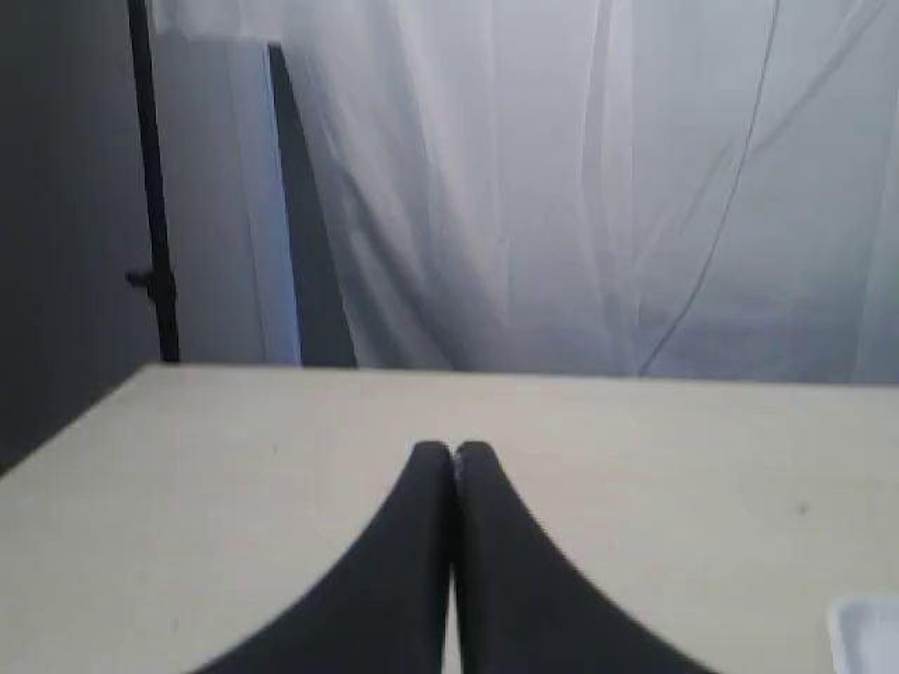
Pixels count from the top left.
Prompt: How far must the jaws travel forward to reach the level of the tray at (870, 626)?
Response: 19.5 centimeters

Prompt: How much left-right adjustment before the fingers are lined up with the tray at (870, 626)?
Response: right by 23.0 centimeters

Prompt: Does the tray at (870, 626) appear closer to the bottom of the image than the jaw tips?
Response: yes

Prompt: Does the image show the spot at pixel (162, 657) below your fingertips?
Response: yes

